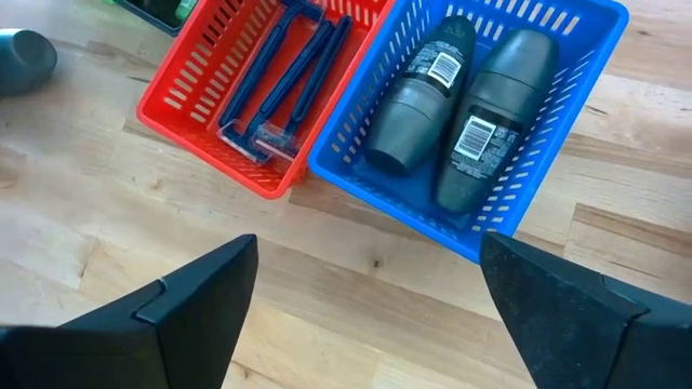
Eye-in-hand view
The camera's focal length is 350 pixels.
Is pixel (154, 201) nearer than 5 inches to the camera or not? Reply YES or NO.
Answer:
NO
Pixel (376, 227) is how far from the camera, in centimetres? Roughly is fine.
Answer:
24 centimetres
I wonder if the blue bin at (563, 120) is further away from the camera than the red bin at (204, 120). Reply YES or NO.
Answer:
NO
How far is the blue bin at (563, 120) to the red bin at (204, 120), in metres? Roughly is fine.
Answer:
0.23 metres
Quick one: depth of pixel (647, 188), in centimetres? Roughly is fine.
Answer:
22 centimetres
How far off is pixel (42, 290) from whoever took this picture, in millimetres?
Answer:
280 millimetres
